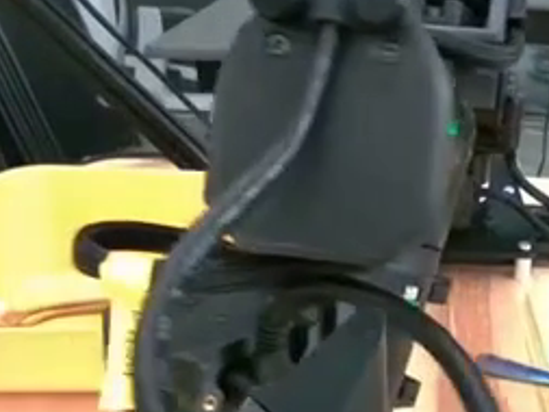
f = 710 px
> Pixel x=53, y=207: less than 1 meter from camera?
Yes.
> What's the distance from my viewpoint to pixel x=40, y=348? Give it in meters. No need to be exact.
0.38 meters.
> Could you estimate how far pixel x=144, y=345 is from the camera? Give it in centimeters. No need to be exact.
16 centimeters.
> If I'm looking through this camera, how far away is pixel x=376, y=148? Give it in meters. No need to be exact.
0.17 meters.
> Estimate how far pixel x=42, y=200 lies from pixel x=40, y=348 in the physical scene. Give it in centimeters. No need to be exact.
13 centimeters.
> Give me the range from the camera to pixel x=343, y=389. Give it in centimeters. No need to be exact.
8 centimeters.
